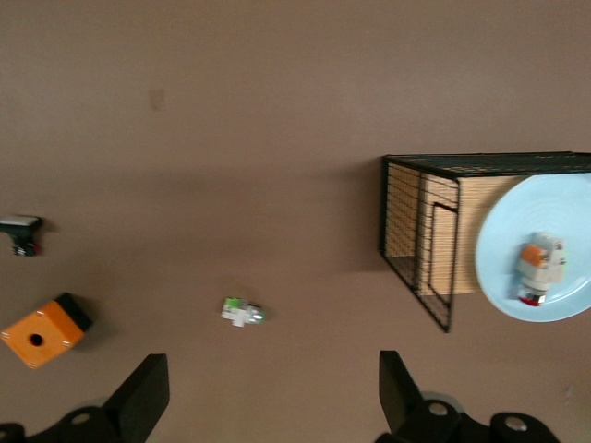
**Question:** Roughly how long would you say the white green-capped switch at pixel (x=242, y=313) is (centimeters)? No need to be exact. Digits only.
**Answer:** 7

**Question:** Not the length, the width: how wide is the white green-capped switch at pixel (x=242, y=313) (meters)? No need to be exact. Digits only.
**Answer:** 0.04

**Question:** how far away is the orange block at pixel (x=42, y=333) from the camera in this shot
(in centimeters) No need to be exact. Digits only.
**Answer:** 52

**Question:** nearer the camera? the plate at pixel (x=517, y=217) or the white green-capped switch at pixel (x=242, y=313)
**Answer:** plate

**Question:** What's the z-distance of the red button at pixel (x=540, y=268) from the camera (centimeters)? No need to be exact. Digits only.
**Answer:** 40

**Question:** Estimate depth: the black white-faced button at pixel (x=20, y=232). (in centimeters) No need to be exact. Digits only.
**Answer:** 51

